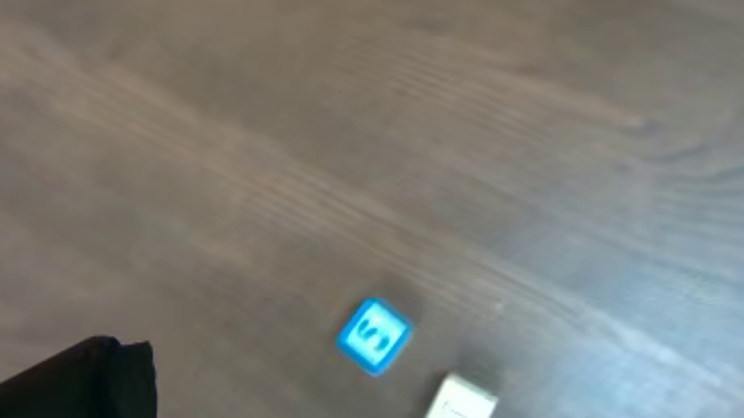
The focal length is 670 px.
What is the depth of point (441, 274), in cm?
39.4
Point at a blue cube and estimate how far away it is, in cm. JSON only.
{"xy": [376, 335], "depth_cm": 35.7}
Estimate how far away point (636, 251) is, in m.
0.39
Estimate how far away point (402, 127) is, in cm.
42.3
